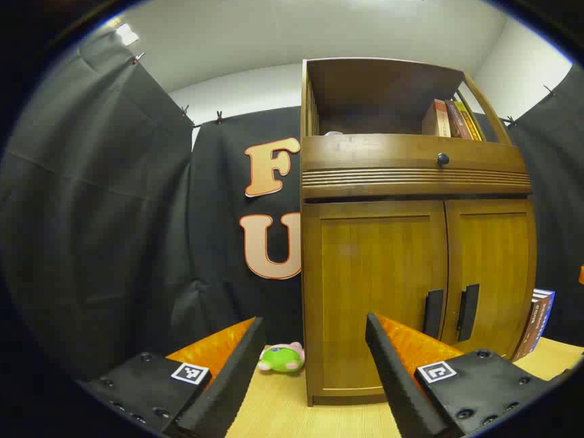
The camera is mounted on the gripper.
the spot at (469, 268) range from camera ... 0.31 m
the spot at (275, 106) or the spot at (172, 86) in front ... the spot at (275, 106)
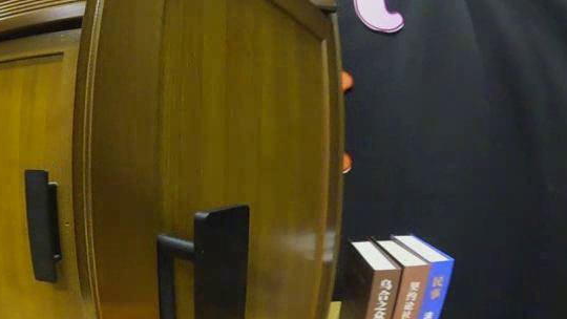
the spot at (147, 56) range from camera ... 0.14 m
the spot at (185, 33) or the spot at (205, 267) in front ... the spot at (205, 267)
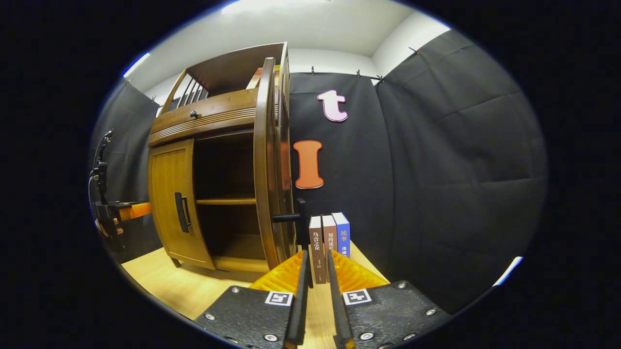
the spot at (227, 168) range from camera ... 0.74 m
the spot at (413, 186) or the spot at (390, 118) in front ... the spot at (413, 186)
